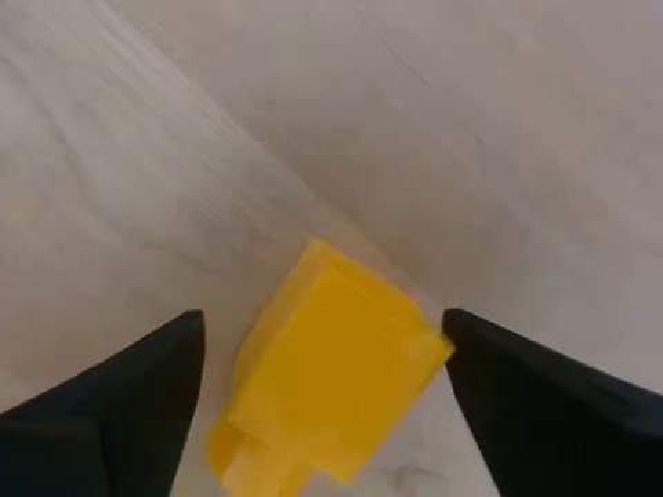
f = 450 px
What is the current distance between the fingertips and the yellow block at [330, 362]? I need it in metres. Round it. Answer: 0.02
